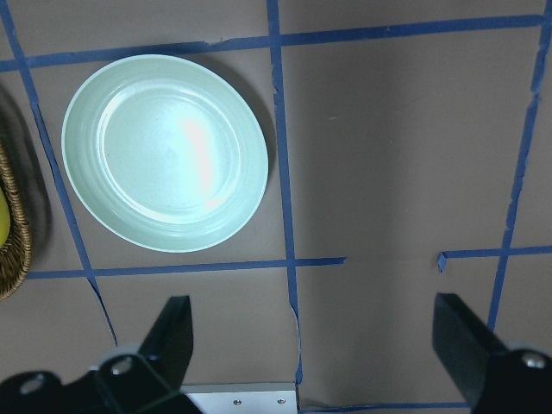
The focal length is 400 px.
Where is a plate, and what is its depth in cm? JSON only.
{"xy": [164, 147], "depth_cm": 39.6}
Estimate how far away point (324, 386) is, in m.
0.540
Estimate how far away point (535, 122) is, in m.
0.383
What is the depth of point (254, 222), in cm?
43.5
